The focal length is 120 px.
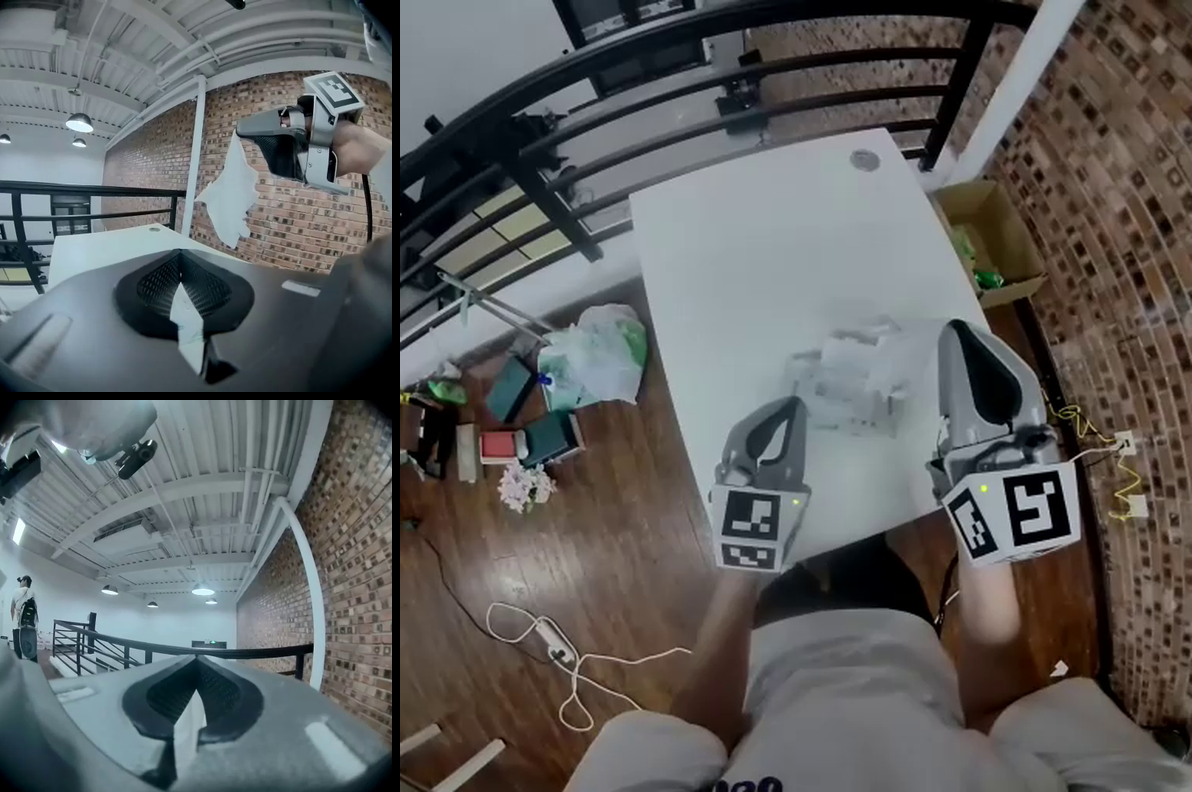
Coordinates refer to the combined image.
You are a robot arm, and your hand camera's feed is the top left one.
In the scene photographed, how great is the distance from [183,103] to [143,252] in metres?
2.01

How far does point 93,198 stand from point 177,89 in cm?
605.6

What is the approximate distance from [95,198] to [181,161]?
573.3 cm

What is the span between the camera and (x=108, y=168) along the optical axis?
3.88 meters

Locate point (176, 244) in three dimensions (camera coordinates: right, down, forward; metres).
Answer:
(-0.090, 0.230, 0.526)

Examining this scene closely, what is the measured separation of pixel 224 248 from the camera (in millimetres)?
1151

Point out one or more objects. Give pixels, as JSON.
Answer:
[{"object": "brick wall", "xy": [295, 222]}, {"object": "wet wipe", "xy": [230, 195]}]

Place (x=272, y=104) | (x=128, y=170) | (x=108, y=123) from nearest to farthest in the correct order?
1. (x=272, y=104)
2. (x=128, y=170)
3. (x=108, y=123)

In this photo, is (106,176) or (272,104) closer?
(272,104)

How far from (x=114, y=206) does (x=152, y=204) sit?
7.500ft

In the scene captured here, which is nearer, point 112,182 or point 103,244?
point 103,244

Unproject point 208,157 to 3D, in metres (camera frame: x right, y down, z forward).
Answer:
(0.149, -0.431, 1.290)

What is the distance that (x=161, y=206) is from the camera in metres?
1.76

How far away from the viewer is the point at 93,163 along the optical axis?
398.6 centimetres

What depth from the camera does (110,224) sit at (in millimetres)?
3514

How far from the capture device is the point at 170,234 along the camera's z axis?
614 millimetres

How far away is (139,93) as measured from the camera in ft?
5.97

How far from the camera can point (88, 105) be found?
178.0 centimetres
